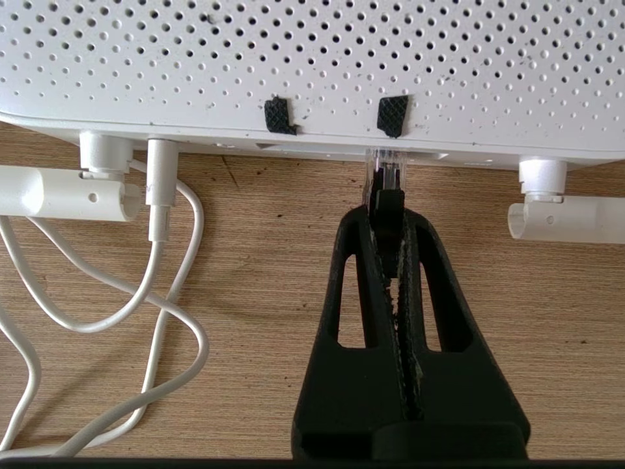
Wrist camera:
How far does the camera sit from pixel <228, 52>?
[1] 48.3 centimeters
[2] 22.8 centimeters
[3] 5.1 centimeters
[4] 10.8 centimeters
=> 4
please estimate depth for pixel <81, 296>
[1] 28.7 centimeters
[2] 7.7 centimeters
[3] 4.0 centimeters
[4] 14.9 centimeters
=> 4
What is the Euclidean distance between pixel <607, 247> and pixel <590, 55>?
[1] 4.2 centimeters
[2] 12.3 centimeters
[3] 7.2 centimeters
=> 3
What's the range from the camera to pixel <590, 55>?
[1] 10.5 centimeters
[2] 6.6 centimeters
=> 1
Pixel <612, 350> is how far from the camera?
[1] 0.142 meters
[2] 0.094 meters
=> 1
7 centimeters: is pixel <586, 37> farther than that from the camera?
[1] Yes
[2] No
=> 1
